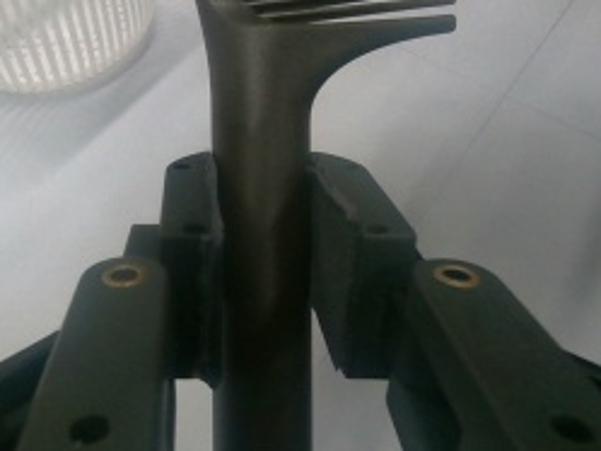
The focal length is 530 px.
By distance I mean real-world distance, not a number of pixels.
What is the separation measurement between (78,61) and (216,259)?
224 millimetres

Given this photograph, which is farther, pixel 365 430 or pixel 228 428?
pixel 365 430

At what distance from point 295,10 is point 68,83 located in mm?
213

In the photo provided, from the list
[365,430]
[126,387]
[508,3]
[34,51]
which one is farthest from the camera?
[508,3]

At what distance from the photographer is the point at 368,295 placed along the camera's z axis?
8.5cm

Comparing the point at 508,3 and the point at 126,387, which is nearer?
the point at 126,387

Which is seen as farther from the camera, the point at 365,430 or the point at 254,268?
the point at 365,430

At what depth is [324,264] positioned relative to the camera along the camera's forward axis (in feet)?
0.31

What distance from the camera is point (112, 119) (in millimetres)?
268

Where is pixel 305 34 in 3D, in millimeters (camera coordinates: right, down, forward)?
(0, -34, 95)

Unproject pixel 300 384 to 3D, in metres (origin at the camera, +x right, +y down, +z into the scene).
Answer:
(0.000, 0.030, 0.099)

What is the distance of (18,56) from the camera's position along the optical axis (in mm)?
244

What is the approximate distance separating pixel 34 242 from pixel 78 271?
0.086 feet

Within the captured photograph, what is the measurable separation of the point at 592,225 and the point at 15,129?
290 mm

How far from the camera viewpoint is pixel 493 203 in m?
0.27

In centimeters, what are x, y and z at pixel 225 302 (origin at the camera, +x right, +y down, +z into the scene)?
(-1.4, 1.4, 9.7)

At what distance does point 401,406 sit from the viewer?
83mm

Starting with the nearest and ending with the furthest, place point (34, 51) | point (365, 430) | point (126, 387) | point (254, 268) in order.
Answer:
1. point (126, 387)
2. point (254, 268)
3. point (365, 430)
4. point (34, 51)

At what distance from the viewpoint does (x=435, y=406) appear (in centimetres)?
7.4

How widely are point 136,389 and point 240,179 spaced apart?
0.158ft

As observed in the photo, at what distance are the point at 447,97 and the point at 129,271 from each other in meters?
0.27

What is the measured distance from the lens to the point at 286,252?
0.10 meters

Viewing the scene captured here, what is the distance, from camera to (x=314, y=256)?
99mm
